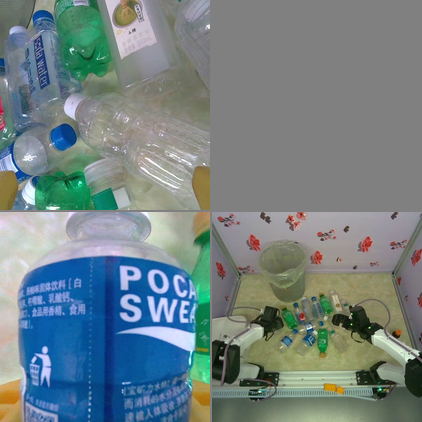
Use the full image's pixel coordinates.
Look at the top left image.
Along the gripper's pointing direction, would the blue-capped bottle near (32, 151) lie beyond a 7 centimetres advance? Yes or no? yes
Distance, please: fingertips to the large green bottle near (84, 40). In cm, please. 14.7 centimetres
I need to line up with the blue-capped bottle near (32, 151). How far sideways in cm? 8.5 centimetres to the left
